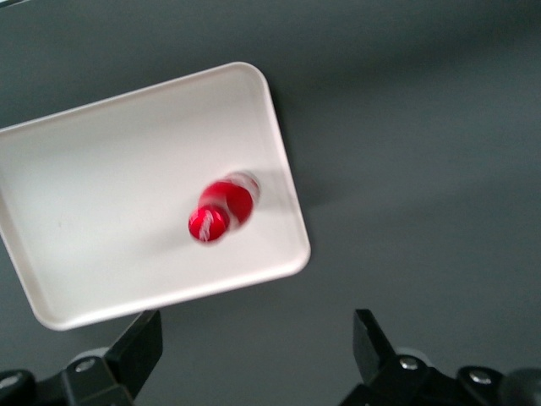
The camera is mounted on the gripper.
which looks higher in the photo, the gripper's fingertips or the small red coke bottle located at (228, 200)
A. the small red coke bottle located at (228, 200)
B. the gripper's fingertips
A. the small red coke bottle located at (228, 200)
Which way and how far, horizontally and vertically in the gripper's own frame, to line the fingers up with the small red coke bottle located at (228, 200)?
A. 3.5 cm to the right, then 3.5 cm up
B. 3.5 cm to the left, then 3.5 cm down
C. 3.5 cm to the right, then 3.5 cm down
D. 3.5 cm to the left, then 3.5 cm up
D. 3.5 cm to the left, then 3.5 cm up
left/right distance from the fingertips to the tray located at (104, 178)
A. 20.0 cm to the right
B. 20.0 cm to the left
B. 20.0 cm to the left
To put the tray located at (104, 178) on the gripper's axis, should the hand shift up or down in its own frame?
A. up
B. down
A. up
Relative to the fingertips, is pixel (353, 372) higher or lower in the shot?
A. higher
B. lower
B. lower
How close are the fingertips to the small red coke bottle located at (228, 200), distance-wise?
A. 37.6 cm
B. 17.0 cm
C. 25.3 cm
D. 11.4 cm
B. 17.0 cm
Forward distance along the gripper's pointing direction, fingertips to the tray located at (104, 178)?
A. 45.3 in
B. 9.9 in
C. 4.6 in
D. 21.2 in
B. 9.9 in
